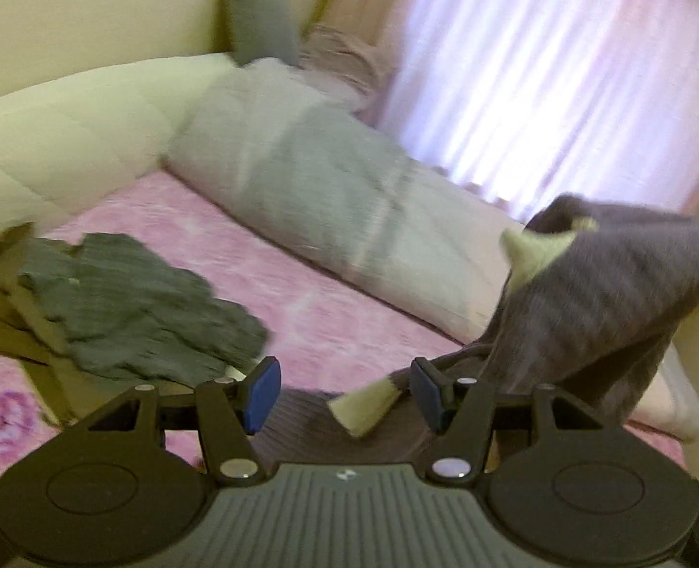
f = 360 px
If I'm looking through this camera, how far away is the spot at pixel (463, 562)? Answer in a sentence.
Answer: Relative to the camera, the spot at pixel (463, 562) sits at a depth of 4 cm.
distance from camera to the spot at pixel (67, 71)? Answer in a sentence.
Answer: Along the camera's viewing axis, the spot at pixel (67, 71) is 54 cm out.
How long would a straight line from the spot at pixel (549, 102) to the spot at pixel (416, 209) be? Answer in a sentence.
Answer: The 3D distance between the spot at pixel (549, 102) and the spot at pixel (416, 209) comes to 121 cm.
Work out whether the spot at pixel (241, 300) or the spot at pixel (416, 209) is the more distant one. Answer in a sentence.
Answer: Of the spot at pixel (241, 300) and the spot at pixel (416, 209), the camera is farther from the spot at pixel (416, 209).
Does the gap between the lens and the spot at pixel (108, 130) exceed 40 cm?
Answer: yes
